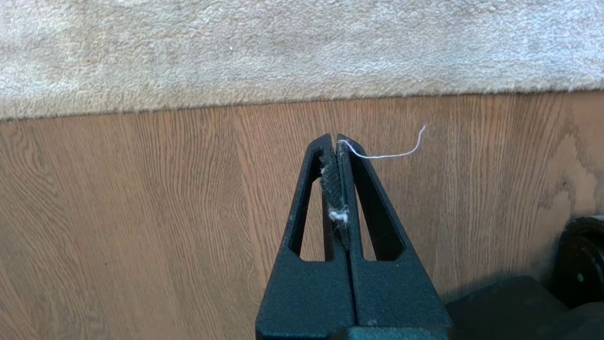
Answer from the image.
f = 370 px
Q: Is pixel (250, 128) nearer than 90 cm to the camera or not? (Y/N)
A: Y
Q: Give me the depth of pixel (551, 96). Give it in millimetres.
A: 414 mm
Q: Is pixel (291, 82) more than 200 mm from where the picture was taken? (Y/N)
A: Y
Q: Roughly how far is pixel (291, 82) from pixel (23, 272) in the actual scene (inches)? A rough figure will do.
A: 21 in
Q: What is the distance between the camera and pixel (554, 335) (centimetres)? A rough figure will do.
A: 33 cm
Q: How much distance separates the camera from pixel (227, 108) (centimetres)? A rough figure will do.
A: 44 cm
